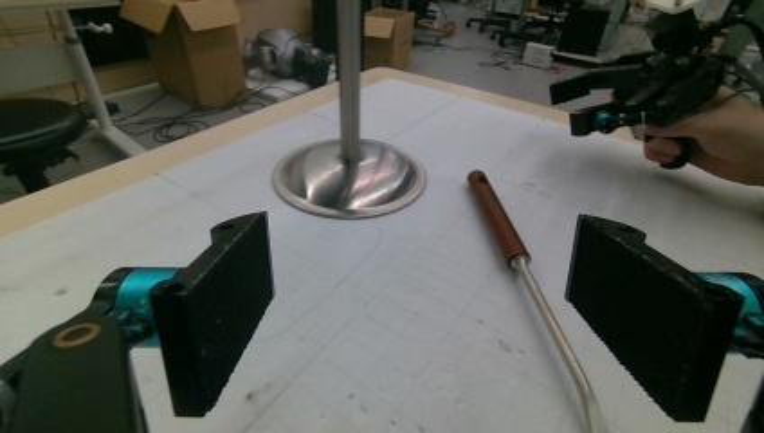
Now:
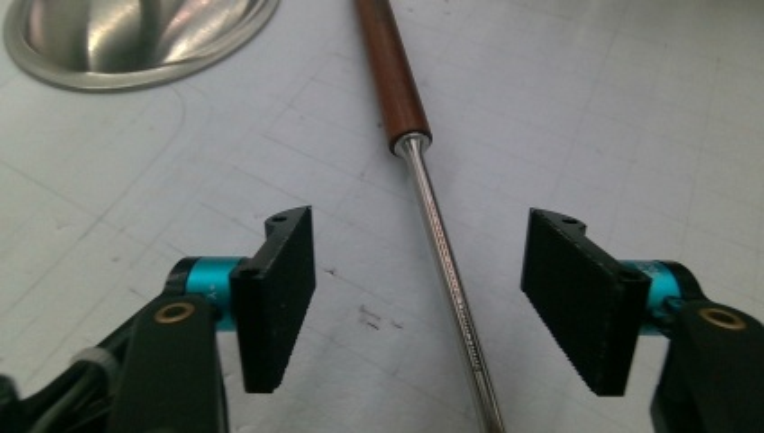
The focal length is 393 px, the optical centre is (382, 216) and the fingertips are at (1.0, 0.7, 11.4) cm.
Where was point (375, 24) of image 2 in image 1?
[488, 199]
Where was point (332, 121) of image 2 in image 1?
[467, 248]
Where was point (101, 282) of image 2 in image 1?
[350, 310]
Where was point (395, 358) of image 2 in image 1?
[522, 366]
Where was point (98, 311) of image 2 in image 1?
[351, 324]
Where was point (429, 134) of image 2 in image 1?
[529, 256]
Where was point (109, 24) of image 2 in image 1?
[321, 177]
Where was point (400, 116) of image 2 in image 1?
[513, 246]
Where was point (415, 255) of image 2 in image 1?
[526, 318]
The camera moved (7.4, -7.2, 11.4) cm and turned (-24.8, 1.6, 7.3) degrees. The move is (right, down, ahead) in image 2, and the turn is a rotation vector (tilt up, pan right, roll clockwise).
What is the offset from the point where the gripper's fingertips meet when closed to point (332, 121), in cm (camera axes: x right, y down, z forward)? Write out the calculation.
Same point in image 1: (467, 248)
Lens distortion: small
Corrected for the turn = (467, 248) rotated by (24.8, -1.6, -7.3) degrees = (453, 61)
Parallax in x = 453 − 332 = 121 px
Pixels from centre = 453 − 382 = 71 px
Depth = (focal length × move right − pixels from centre × move ahead) ÷ parallax = (393 × 7.4 − 71 × 11.4) ÷ 121 = (2908.2 − 809.4) ÷ 121 = 2098.8 ÷ 121 = 17.3 cm
Right of the camera = (x − centre x) × depth ÷ focal length = (332 − 382) × 17.3 ÷ 393 = -2.2 cm
Down from the camera = (y − centre y) × depth ÷ focal length = (121 − 216) × 17.3 ÷ 393 = -4.2 cm
Offset = (right, down, depth) − fingertips = (-2.2, -4.2, 17.3) − (1.0, 0.7, 11.4) = (-3.2, -4.9, 5.9) cm
Between the fingers? no
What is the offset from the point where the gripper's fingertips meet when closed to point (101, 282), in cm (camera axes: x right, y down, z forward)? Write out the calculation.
Same point in image 1: (350, 310)
Lens distortion: small
Corrected for the turn = (350, 310) rotated by (24.8, -1.6, -7.3) degrees = (340, 142)
Parallax in x = 340 − 101 = 239 px
Pixels from centre = 340 − 382 = -42 px
Depth = (focal length × move right − pixels from centre × move ahead) ÷ parallax = (393 × 7.4 − (-42) × 11.4) ÷ 239 = (2908.2 − (-478.8)) ÷ 239 = 3387 ÷ 239 = 14.2 cm
Right of the camera = (x − centre x) × depth ÷ focal length = (101 − 382) × 14.2 ÷ 393 = -10.2 cm
Down from the camera = (y − centre y) × depth ÷ focal length = (282 − 216) × 14.2 ÷ 393 = 2.4 cm
Offset = (right, down, depth) − fingertips = (-10.2, 2.4, 14.2) − (1.0, 0.7, 11.4) = (-11.2, 1.7, 2.8) cm
Between the fingers? no
